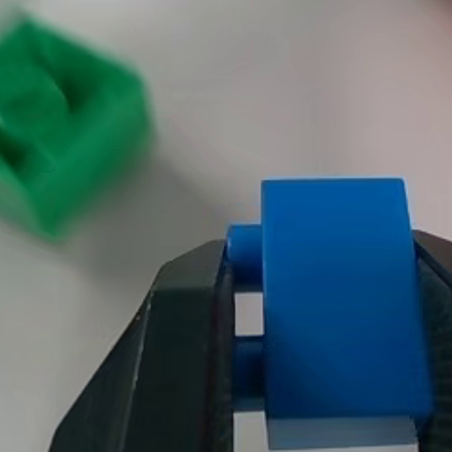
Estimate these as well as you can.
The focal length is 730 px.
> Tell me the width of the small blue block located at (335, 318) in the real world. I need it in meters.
Around 0.018 meters, I'd say.
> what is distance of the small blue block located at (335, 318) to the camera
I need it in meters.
Depth: 0.083 meters.
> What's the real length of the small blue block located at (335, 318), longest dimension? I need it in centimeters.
It's 3.2 centimeters long.
